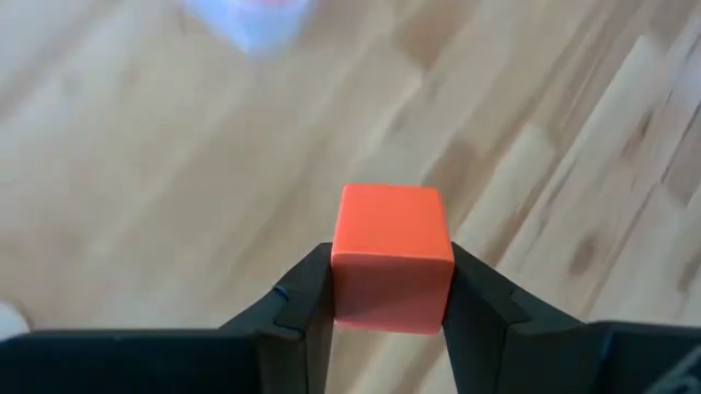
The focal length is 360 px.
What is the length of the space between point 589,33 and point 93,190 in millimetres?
387

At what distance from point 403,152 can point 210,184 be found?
0.430 feet

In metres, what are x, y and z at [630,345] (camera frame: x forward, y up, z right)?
(0.040, -0.016, 0.031)

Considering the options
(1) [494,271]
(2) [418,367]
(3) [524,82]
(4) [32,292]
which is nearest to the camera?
(1) [494,271]

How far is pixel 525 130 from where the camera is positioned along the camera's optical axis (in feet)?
0.91

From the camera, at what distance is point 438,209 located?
101 mm

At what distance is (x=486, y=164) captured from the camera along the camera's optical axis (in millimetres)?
269

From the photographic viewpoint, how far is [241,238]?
0.740 ft

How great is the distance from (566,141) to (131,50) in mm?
320

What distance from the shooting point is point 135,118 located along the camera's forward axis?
8.35 inches

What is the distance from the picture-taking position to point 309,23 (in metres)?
0.24

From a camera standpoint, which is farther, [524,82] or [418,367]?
[524,82]

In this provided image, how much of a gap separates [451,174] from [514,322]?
20.8cm

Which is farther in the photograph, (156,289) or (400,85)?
(400,85)

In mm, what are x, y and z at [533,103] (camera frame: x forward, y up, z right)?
(281, 77, 144)

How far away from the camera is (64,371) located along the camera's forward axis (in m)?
0.04

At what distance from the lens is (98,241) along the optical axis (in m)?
0.21

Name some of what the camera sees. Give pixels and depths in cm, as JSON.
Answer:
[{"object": "red cube", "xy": [392, 256], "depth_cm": 8.6}]
